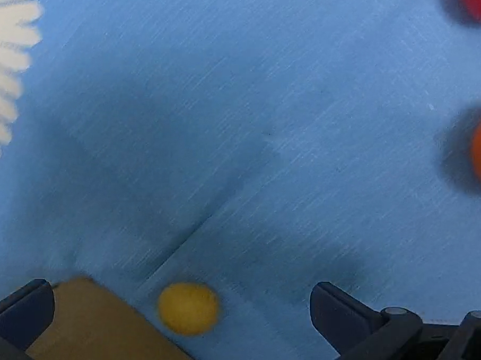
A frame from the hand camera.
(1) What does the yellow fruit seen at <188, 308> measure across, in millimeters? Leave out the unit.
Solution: 30
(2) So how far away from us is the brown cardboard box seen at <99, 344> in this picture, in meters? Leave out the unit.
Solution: 0.175
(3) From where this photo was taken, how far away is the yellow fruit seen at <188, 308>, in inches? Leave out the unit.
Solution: 7.0
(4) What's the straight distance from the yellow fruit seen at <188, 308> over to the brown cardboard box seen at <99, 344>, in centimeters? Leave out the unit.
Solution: 4.6
